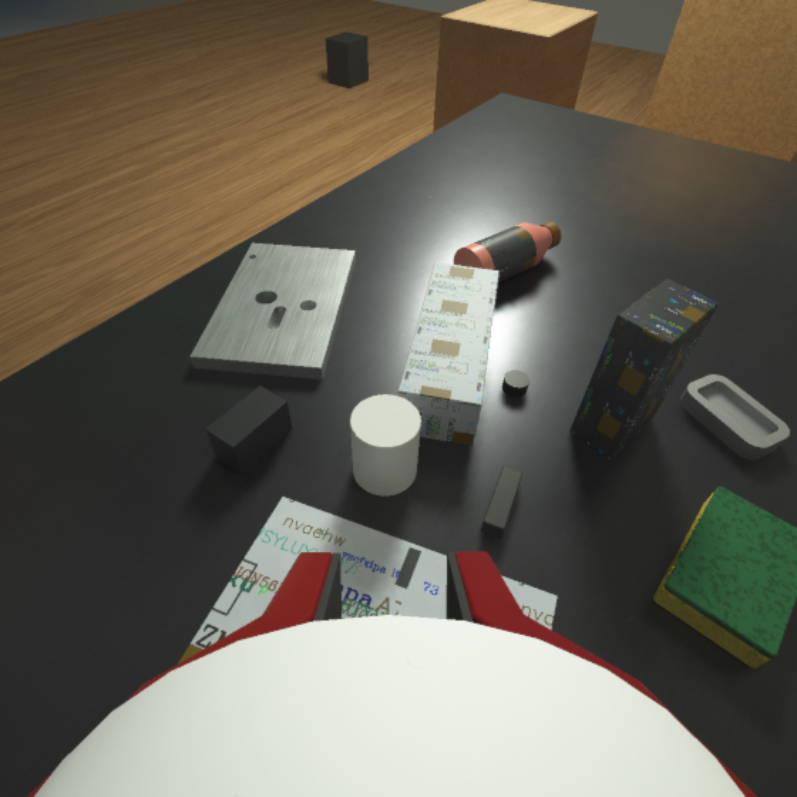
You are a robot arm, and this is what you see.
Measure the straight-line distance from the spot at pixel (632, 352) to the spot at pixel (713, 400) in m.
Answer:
0.16
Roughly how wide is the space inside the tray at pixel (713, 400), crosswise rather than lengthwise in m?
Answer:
0.03
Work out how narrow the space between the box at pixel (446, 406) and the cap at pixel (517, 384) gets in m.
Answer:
0.02
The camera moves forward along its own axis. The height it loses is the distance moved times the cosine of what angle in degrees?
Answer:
43
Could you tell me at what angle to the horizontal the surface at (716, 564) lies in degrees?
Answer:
0
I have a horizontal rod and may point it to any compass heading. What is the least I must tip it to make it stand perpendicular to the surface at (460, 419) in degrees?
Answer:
0
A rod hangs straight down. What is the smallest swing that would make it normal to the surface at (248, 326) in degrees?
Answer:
0
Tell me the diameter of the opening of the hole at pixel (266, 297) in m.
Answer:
0.02
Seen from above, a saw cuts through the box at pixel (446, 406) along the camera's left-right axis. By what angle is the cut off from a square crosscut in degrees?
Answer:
10
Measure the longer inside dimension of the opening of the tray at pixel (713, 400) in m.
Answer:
0.06
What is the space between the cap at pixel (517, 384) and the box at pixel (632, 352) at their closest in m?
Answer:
0.05
